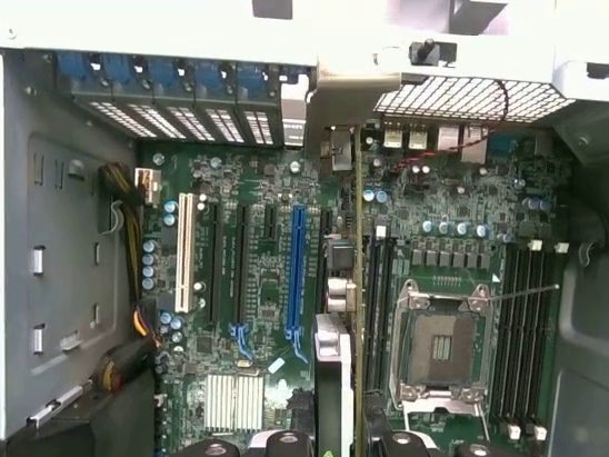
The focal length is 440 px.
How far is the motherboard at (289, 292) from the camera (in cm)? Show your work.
Physical size ≈ 30.9 cm
Edge pixels: (145, 296), (548, 286)
Size in pixels = √((548 - 145)² + (296 - 286)²) = 403 px
Depth = focal length × physical size / size in pixels = 440 × 30.9 / 403 = 33.7 cm
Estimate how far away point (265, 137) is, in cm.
29.6
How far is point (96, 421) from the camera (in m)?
0.229
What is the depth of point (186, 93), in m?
0.215
